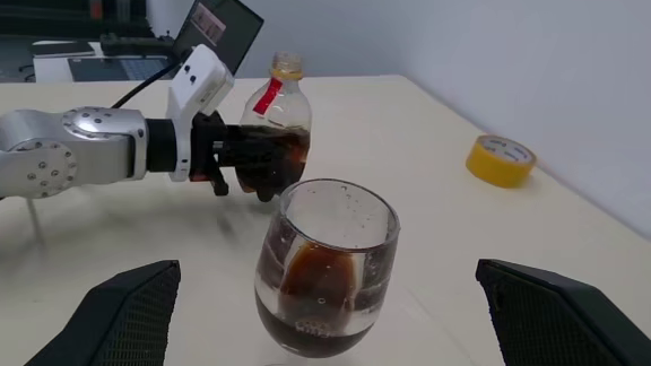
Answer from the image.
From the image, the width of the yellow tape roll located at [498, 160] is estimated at 3.2 inches.
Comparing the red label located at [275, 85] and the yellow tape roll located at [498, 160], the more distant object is the yellow tape roll.
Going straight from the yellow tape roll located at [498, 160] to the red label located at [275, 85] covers 14.2 inches.
